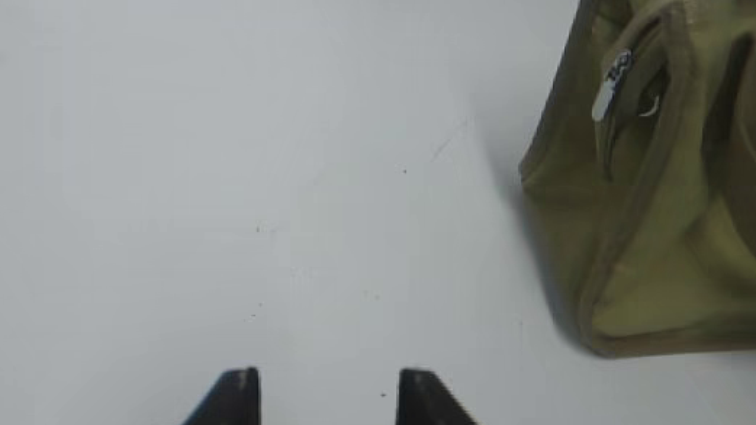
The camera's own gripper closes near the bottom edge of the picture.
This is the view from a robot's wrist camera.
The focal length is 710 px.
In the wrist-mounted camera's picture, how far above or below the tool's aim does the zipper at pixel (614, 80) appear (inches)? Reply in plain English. Roughly 0.5 inches up.
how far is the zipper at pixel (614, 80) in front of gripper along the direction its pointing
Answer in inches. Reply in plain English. Around 10.6 inches forward.
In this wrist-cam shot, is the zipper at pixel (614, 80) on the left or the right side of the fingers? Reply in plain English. From what I can see, right.
